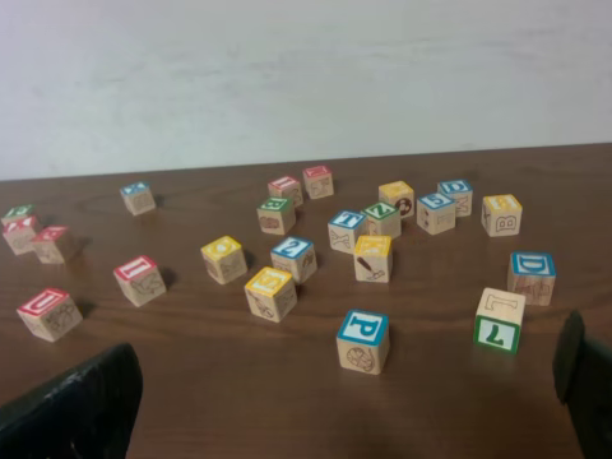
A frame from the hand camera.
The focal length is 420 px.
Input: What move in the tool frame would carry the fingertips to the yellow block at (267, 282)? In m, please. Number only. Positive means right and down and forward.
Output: (-0.064, 0.111, 0.218)
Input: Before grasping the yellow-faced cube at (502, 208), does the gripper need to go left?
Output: no
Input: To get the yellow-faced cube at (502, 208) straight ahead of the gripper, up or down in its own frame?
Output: down
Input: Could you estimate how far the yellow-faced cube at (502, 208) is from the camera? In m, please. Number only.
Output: 0.405
